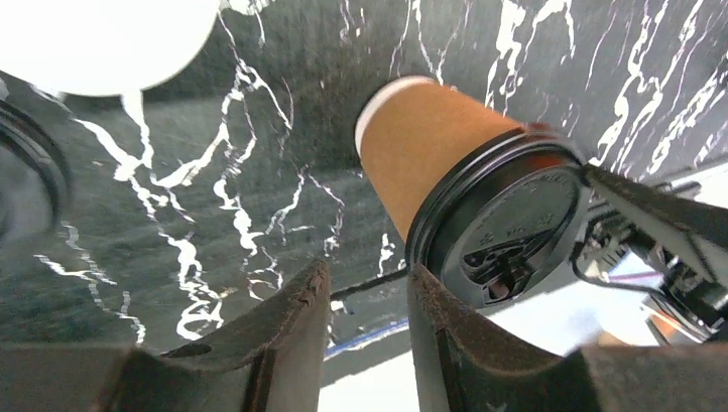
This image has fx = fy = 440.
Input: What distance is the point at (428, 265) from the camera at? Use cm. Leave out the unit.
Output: 17.4
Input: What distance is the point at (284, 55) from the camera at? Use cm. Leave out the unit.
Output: 19.7
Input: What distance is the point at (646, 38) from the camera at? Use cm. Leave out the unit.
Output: 30.9
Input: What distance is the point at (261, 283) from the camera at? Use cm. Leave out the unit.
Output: 28.1
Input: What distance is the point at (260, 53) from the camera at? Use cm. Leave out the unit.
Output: 19.2
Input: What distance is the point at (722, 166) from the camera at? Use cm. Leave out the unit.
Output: 53.9
